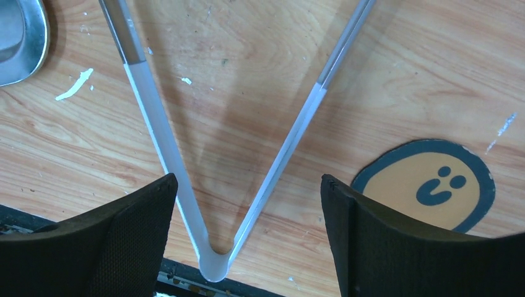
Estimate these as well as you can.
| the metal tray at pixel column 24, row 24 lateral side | Left |
